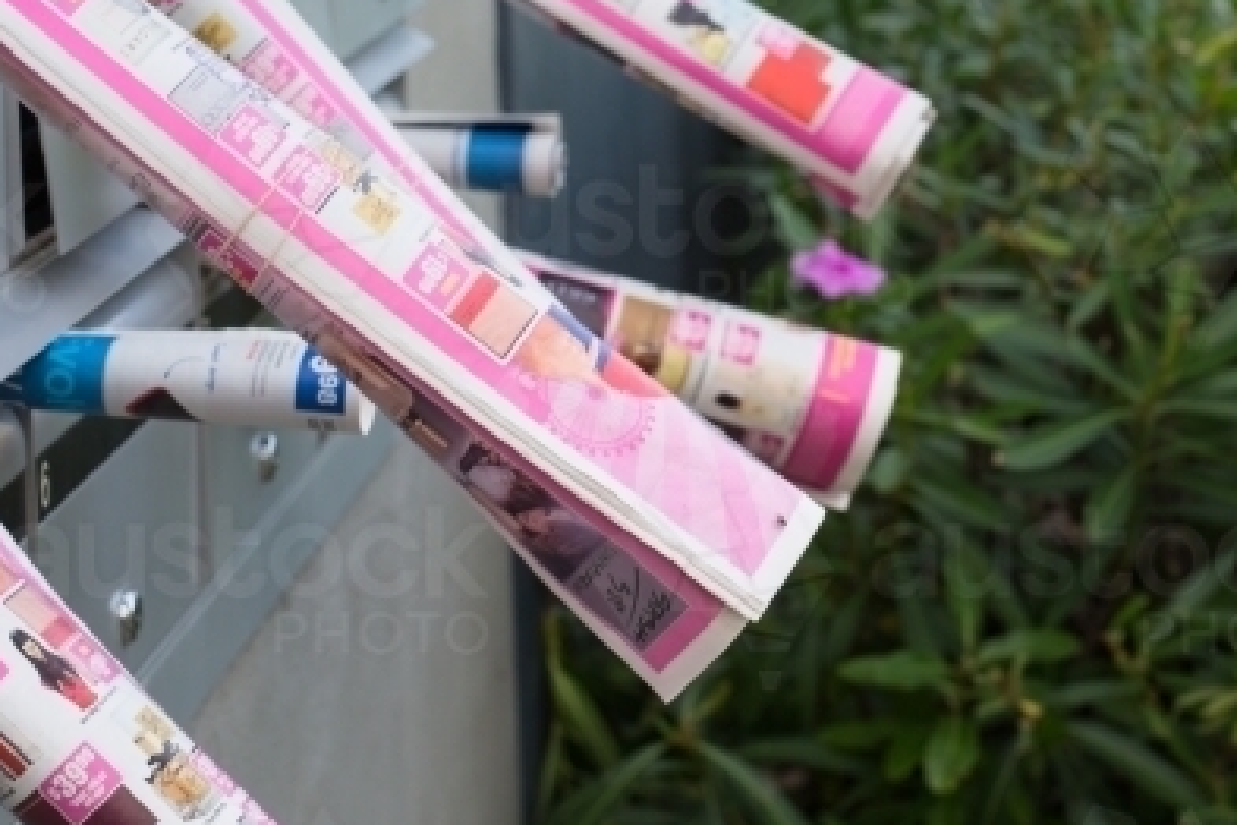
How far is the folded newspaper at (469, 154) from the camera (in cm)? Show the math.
Edge pixels: (393, 123), (562, 125)
Actual size ≈ 9.3 cm
Apparent size = √((562 − 393)² + (125 − 123)²) = 169 px
Focal length ≈ 3030 px
Depth = focal length × actual size / apparent size = 3030 × 9.3 / 169 = 166.7 cm
